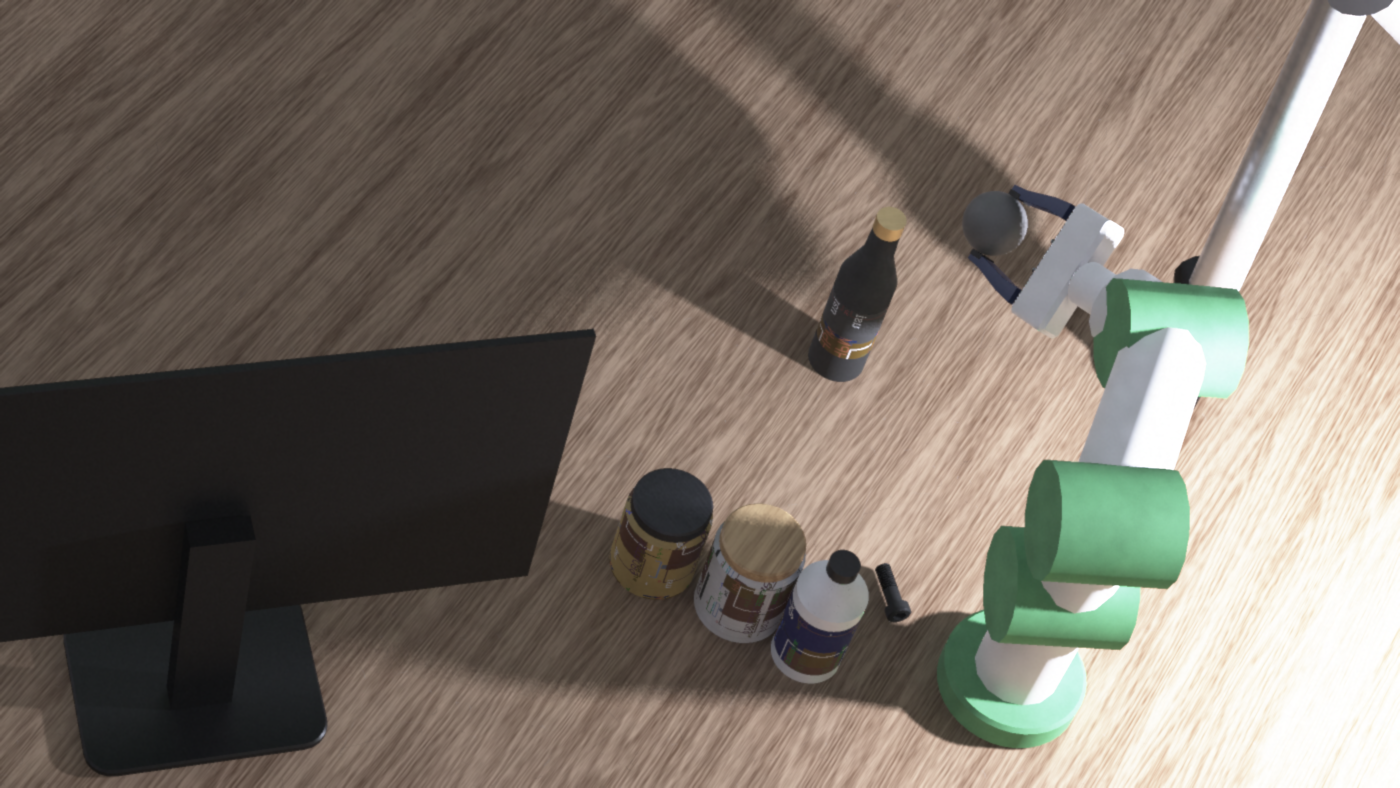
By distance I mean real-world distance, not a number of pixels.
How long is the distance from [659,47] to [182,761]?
3.441 ft

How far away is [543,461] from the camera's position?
2.553m

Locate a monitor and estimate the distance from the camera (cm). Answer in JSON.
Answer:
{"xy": [262, 523], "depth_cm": 251.4}

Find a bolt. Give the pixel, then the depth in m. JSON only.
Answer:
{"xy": [892, 595], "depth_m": 2.899}

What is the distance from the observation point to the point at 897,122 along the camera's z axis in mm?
3302

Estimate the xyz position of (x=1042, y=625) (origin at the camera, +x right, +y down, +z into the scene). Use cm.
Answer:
(31.1, 21.0, 270.0)

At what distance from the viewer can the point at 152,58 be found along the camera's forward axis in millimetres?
3139

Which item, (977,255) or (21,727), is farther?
(977,255)

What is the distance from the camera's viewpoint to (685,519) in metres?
2.787

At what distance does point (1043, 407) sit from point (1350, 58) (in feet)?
2.330

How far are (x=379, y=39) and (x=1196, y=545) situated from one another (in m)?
1.028

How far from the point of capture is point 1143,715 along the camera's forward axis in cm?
289.9

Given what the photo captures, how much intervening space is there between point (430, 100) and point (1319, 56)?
978 millimetres

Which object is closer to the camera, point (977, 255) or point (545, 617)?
point (545, 617)

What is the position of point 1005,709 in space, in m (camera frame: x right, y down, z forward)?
(0.291, 0.301, 2.829)

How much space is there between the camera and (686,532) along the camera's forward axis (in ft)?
9.114

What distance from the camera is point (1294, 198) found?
335.7cm

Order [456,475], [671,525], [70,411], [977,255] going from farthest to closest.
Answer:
[977,255]
[671,525]
[456,475]
[70,411]

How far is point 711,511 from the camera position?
2.799 metres
